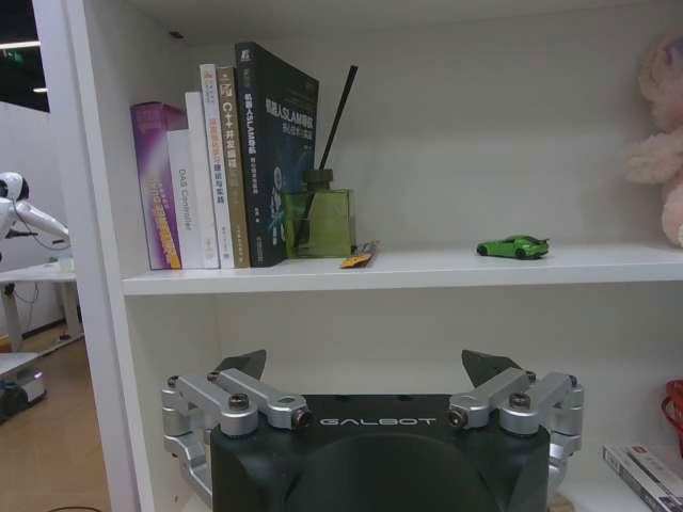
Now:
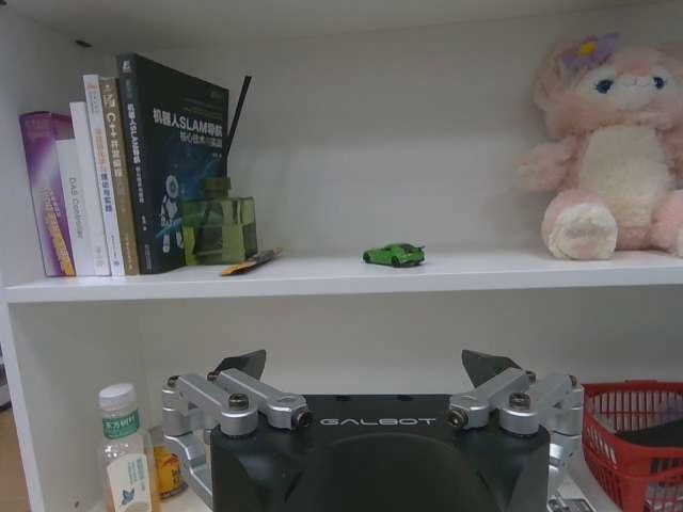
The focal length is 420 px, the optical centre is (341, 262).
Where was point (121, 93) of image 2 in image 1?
[238, 82]
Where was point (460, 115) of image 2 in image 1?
[556, 107]
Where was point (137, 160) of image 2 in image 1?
[252, 151]
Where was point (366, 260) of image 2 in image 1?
[481, 253]
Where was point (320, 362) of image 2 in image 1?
[404, 357]
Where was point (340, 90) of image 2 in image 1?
[434, 82]
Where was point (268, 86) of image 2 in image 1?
[359, 78]
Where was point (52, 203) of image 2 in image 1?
[160, 195]
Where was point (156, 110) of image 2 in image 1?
[267, 100]
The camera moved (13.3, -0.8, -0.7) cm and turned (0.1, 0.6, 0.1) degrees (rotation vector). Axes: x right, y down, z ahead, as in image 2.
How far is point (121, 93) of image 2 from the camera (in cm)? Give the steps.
Match in image 1: (238, 82)
Lens distortion: small
Without the rotation = (238, 82) rotated by (-0.1, -0.6, -0.1) degrees = (233, 83)
Parallax in x = 233 - 121 = 112 px
Pixels from centre = 233 - 341 = -108 px
Depth = (focal length · move right - pixels from centre · move ahead) / parallax = (420 · 13.3 - (-108) · (-0.7)) / 112 = (5586 - 75.6) / 112 = 5510.4 / 112 = 49.2 cm
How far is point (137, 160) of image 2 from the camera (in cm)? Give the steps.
Match in image 1: (252, 151)
Lens distortion: small
Without the rotation = (252, 151) rotated by (-0.1, -0.6, -0.1) degrees = (247, 152)
Parallax in x = 247 - 137 = 110 px
Pixels from centre = 247 - 341 = -94 px
Depth = (focal length · move right - pixels from centre · move ahead) / parallax = (420 · 13.3 - (-94) · (-0.7)) / 110 = (5586 - 65.8) / 110 = 5520.2 / 110 = 50.2 cm
